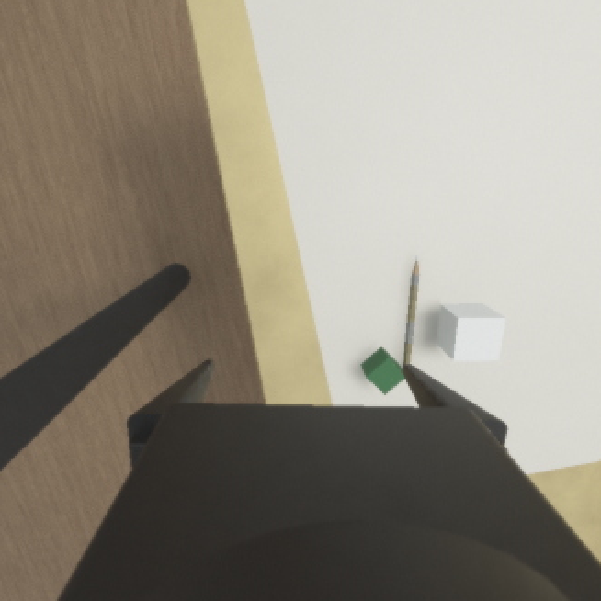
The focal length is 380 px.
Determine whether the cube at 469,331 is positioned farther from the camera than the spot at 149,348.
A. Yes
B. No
B.
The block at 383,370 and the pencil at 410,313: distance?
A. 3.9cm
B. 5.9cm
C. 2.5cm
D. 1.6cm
B.
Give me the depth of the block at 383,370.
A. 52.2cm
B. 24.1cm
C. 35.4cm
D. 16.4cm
C.
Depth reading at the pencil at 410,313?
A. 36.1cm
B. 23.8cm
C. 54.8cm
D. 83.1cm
A.
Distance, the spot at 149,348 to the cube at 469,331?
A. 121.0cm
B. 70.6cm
A.
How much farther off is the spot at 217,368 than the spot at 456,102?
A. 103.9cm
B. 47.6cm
A.
